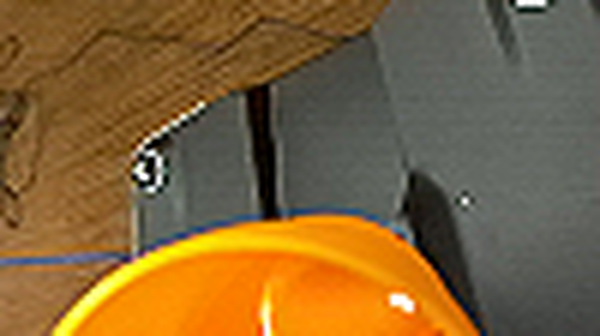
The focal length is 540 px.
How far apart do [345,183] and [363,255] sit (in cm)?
48.5

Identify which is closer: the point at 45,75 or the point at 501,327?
the point at 501,327

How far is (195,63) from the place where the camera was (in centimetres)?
106.8

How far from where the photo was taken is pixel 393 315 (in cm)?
17.5

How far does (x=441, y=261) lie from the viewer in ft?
1.55

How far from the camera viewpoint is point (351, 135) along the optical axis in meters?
0.62

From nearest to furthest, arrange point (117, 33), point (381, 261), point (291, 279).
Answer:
point (381, 261) < point (291, 279) < point (117, 33)

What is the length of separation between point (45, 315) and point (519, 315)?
1119mm

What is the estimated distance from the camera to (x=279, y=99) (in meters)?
0.71

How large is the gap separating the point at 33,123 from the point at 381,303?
1.39m

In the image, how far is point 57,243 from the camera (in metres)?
1.30

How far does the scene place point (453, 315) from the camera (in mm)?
117

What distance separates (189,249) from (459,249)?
0.37 meters

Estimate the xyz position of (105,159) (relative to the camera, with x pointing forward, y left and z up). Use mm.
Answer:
(1214, 403, 22)

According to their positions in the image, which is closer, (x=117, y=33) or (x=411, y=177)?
(x=411, y=177)

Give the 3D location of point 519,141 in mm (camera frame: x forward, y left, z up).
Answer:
(447, -189, 23)

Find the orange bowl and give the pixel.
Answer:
[273,321]

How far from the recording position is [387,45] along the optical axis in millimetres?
551
